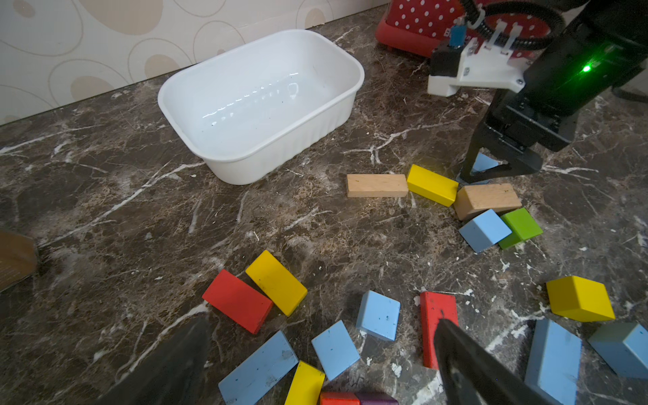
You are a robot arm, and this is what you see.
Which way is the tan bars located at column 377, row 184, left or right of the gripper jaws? Right
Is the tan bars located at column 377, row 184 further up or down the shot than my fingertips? Up
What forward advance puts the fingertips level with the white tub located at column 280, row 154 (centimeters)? 20.5 centimeters
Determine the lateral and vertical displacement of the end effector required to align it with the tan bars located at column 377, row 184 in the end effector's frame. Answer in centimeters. Right by 6.9 centimeters; down by 2.1 centimeters
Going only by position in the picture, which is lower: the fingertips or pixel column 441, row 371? Pixel column 441, row 371
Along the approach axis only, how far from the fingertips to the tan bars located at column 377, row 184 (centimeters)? 19.7 centimeters
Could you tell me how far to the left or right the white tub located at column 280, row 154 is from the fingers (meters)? Left by 0.050 meters
